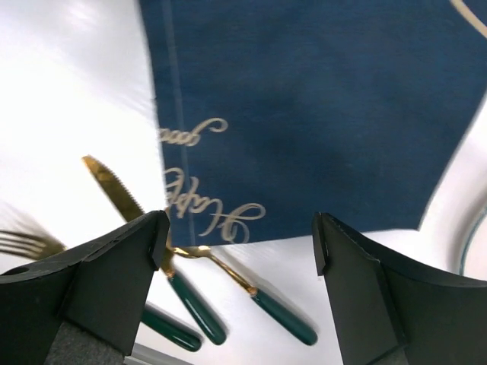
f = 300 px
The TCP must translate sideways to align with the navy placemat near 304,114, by 46 mm to the right.
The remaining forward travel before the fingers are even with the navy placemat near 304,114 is 99 mm.
